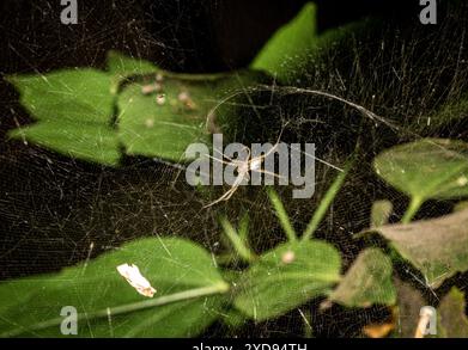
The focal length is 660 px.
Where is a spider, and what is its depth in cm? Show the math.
Position in the image: (243, 171)
Edges: (204, 207), (279, 140)
Size in the image = √((279 − 204)² + (207 − 140)²) = 101 px
Physical size ≈ 4.6 cm
Depth = focal length × physical size / size in the image = 660 × 4.6 / 101 = 30.1 cm
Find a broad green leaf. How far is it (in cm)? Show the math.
Position in the image: (172, 112)
Edges: (120, 139), (256, 73)
Size in the image = √((256 − 120)² + (139 − 73)²) = 151 px
Physical size ≈ 6.9 cm
Depth = focal length × physical size / size in the image = 660 × 6.9 / 151 = 30.2 cm
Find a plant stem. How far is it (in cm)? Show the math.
Position in the image: (324, 204)
Edges: (303, 240), (351, 161)
Size in the image = √((351 − 303)² + (240 − 161)²) = 92 px
Physical size ≈ 4.2 cm
Depth = focal length × physical size / size in the image = 660 × 4.2 / 92 = 30.1 cm
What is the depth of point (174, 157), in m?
0.297
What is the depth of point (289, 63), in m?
0.302
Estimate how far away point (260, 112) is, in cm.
30.1
